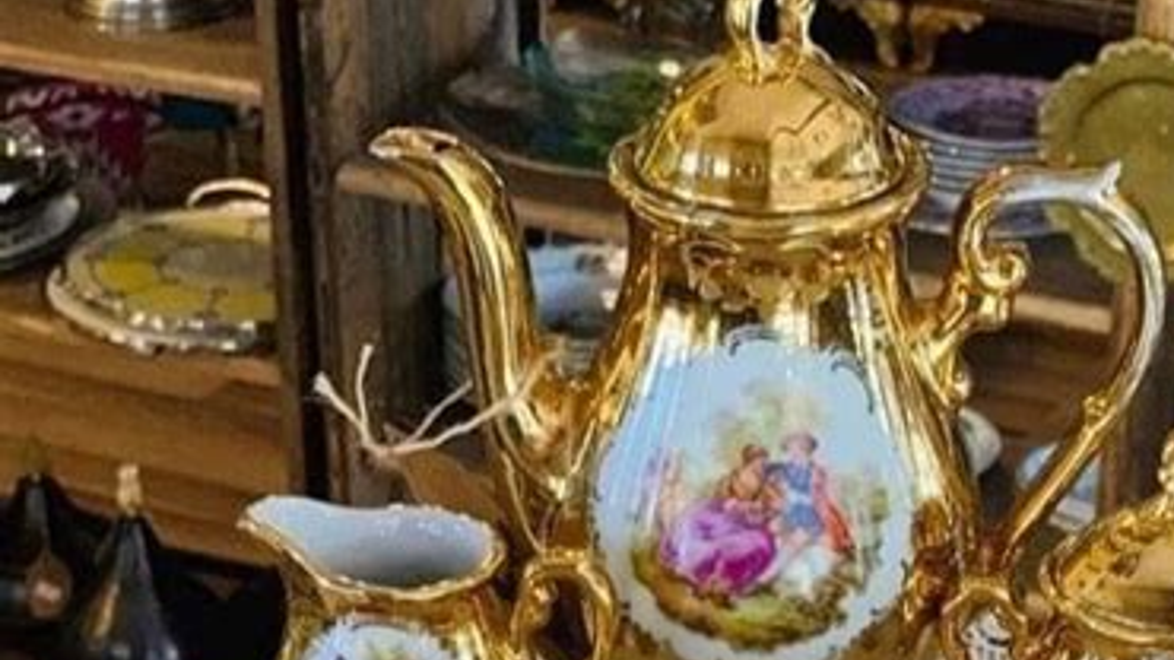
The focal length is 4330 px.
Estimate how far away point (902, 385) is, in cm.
119.8
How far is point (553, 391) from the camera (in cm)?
122.9
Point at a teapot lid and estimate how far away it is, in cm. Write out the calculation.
Location: (769, 125)
Opposite edges: (613, 157), (880, 106)
Size in pixels = sqrt((880 - 613)^2 + (157 - 106)^2) = 272 px
Physical size ≈ 7.4 cm
Depth = focal length * physical size / size in pixels = 4330 * 7.4 / 272 = 117.8 cm
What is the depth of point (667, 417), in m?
1.187
